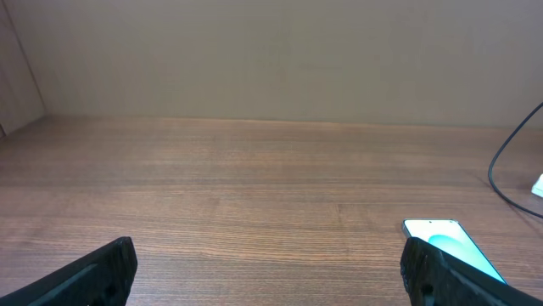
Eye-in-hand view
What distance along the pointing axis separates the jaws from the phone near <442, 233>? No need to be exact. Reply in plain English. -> Looking down the gripper's axis, the fingertips are behind the phone near <442, 233> by 0.18 meters.
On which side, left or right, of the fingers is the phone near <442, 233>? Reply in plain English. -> The lateral correction needed for the phone near <442, 233> is to the right.
